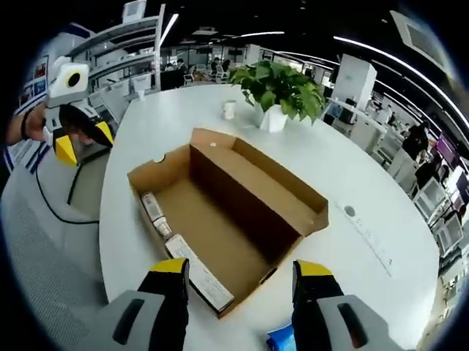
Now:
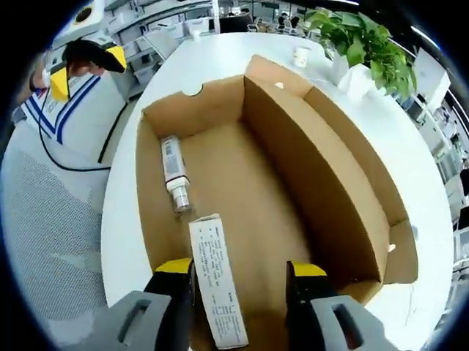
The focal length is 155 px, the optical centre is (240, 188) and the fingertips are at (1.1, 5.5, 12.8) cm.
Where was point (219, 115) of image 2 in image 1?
[177, 174]
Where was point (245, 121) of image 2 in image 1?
[195, 175]
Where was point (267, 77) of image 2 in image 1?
[204, 141]
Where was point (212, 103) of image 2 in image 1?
[172, 166]
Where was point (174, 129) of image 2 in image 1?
[150, 187]
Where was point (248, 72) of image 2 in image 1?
[192, 141]
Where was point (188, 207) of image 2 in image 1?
[171, 233]
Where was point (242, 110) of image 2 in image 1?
[191, 167]
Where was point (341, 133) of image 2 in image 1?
[264, 168]
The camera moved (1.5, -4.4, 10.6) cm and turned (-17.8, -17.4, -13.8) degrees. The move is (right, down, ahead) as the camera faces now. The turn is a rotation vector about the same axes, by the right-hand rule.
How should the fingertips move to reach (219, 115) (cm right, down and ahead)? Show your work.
Match in image 1: (177, 174)
Lens distortion: too large to triangulate
Depth ≈ 22.4 cm
Right of the camera ≈ -3.4 cm
Down from the camera ≈ -11.6 cm
Offset = (right, down, depth) - fingertips = (-3.4, -11.6, 22.4) - (1.1, 5.5, 12.8) = (-4.5, -17.1, 9.6) cm
Between the fingers? no
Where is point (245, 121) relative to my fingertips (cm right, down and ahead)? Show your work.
Match in image 1: (195, 175)
Lens distortion: small
With the camera's turn undone = (195, 175) rotated by (17.8, 17.4, 13.8) degrees = (252, 120)
Shift in x = 252 - 245 = 7 px, too small to triangulate
Depth ≈ 24.4 cm
Right of the camera ≈ 0.8 cm
Down from the camera ≈ -11.3 cm
Offset = (right, down, depth) - fingertips = (0.8, -11.3, 24.4) - (1.1, 5.5, 12.8) = (-0.3, -16.8, 11.6) cm
Between the fingers? no
